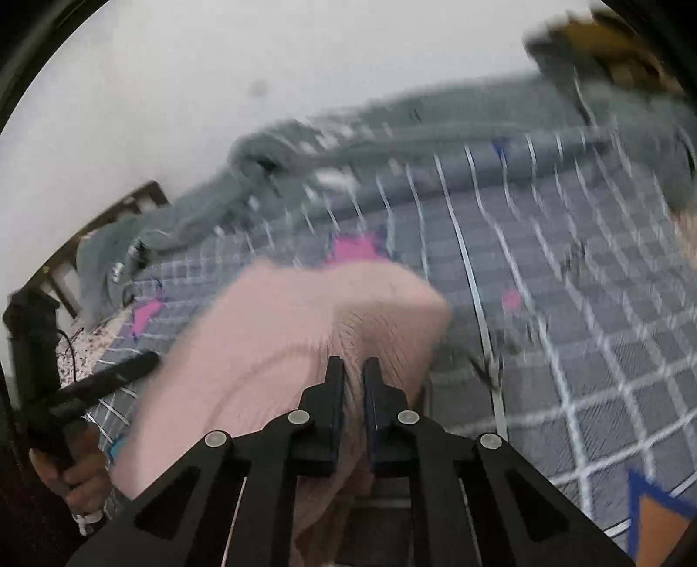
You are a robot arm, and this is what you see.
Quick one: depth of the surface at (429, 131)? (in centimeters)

33.3 centimeters

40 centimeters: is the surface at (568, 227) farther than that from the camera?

No

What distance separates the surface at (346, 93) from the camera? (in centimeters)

61.3 centimeters

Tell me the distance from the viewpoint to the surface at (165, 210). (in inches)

25.4 inches

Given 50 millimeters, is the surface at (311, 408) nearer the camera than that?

No

